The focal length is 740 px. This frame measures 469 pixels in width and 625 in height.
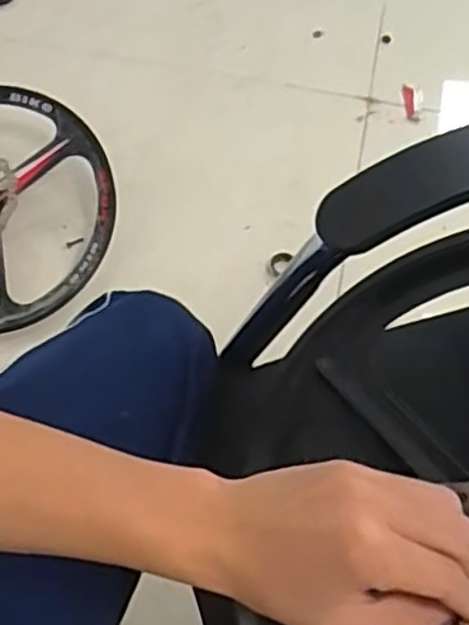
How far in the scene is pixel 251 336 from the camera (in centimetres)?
60.4

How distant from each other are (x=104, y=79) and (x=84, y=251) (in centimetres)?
45.0

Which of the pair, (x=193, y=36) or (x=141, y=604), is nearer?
(x=141, y=604)

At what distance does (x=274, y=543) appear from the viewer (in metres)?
0.348

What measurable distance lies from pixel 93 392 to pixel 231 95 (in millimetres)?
981

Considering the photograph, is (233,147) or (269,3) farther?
(269,3)

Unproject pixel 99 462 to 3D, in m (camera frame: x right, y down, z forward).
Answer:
(-0.067, 0.073, 0.361)

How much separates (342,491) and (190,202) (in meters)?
0.949

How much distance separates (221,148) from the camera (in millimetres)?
1313

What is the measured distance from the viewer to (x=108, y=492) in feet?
1.132

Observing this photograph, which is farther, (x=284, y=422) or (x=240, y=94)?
(x=240, y=94)

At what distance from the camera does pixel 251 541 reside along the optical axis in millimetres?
352

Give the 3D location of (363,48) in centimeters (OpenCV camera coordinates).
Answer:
(24.1, -50.5, 142.1)

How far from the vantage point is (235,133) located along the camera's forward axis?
1.332 metres

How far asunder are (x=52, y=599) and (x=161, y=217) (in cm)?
82.1

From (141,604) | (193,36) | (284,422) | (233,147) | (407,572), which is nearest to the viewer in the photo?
(407,572)

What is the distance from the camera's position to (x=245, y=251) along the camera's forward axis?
1.214 metres

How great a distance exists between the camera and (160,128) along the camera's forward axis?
4.222 ft

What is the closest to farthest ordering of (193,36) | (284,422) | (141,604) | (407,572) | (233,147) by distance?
(407,572)
(284,422)
(141,604)
(233,147)
(193,36)

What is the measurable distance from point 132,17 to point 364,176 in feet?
3.847

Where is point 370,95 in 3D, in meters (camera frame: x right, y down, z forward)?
(0.246, -0.401, 1.380)

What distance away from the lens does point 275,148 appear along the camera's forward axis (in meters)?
1.315

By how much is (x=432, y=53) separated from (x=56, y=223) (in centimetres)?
76.4
